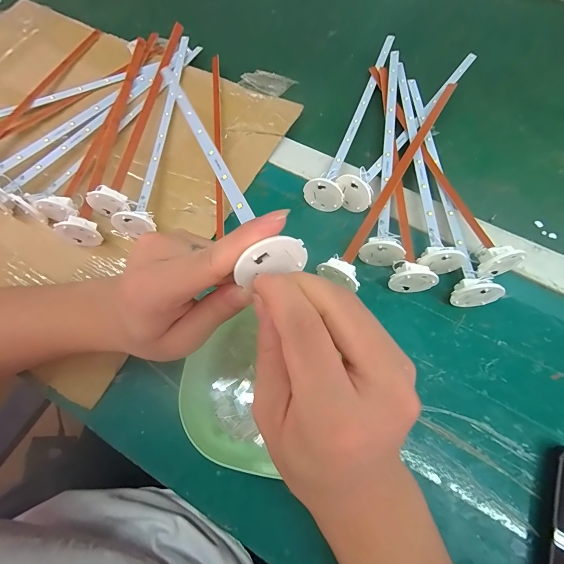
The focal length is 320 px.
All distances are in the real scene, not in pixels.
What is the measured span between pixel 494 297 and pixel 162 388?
0.290 metres

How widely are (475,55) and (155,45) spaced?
41.4cm

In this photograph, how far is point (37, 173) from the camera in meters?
0.336

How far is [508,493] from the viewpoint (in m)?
0.231

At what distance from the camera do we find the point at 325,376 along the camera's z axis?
0.122 m

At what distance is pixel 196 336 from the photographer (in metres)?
0.184

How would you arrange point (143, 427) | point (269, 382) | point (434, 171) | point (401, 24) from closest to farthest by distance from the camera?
point (269, 382), point (143, 427), point (434, 171), point (401, 24)

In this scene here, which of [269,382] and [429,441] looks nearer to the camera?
[269,382]

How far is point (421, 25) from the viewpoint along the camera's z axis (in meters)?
0.422

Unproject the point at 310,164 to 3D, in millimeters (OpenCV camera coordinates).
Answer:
(30, -125, 337)

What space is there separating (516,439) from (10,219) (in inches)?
20.04

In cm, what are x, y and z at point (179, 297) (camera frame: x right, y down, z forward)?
(-5.2, 0.8, 15.8)

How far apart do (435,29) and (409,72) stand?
9.4 cm

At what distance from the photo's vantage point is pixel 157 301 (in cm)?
15.8

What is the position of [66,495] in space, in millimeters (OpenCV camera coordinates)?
(-250, 247, 366)

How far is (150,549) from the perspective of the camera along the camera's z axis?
0.337 metres

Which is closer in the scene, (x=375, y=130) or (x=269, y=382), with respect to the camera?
(x=269, y=382)

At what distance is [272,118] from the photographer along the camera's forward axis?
35.6 cm

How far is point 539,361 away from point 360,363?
0.226m

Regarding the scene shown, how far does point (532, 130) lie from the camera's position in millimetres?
359

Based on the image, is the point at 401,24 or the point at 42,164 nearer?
the point at 42,164

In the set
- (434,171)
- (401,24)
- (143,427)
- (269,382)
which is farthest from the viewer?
(401,24)

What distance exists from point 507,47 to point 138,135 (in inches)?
18.59
